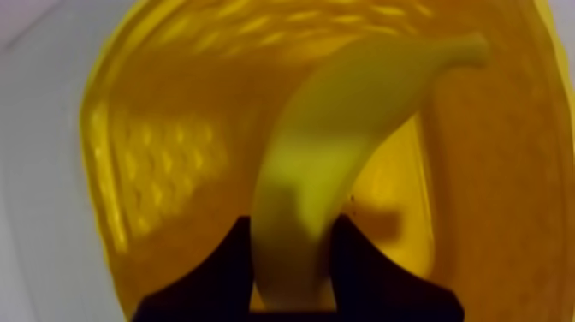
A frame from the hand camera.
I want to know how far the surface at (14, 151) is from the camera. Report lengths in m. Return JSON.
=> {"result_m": 0.299}
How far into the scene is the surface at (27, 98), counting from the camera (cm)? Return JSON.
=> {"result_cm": 28.7}
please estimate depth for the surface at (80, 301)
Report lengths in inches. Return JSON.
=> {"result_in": 11.1}
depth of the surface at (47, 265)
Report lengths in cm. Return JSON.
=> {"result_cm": 29.3}
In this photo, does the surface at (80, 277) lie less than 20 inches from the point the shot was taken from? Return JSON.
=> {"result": true}
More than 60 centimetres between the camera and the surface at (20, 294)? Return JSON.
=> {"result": false}
